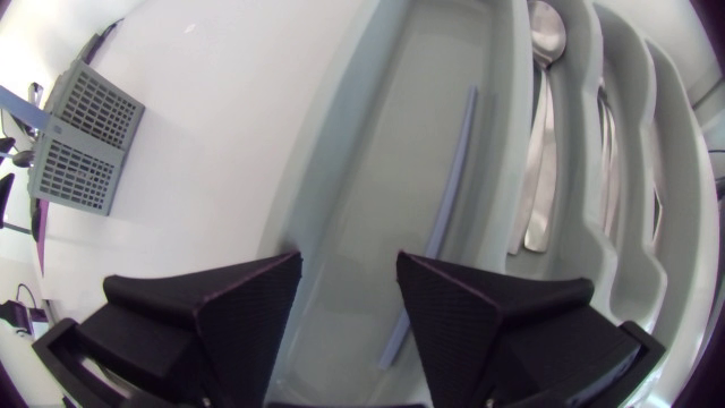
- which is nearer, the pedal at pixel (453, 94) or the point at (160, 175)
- The camera can't see the pedal from here.
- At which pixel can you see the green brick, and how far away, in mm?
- I'd need a view that shows the green brick, and this one doesn't.
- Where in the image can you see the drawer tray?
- (380, 160)
